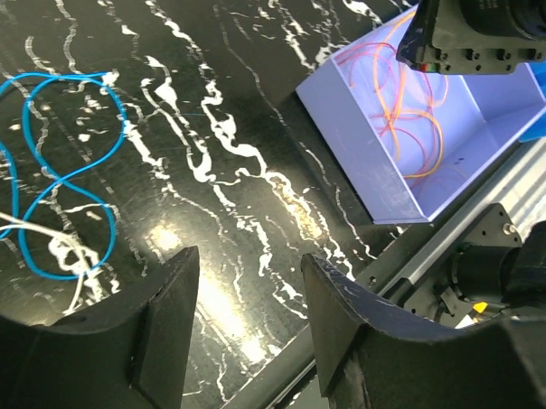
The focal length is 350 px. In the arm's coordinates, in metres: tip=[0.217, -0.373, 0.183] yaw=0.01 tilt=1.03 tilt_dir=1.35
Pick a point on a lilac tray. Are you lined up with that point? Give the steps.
Lilac tray: pixel (486, 111)
Spot straight below the gripper: (185, 257)
Offset right in the picture ≈ 0.363 m
Offset up in the picture ≈ 0.186 m
Picture right, in the arm's axes = (cos(yaw), sin(yaw)) = (cos(0.01), sin(0.01)) = (1.000, 0.010)
Picture up, in the arm's axes = (-sin(yaw), cos(yaw)) = (-0.010, 1.000)
Move = offset right × picture right + offset up × picture up = 0.363 × (1.000, 0.010) + 0.186 × (-0.010, 1.000) = (0.361, 0.190) m
Target = tip + move = (0.217, -0.373) + (0.361, 0.190) = (0.578, -0.183) m
Length of the move = √(0.361² + 0.190²) = 0.408 m
Lined up (within 0.02 m)? 0.408 ≥ 0.02, so no
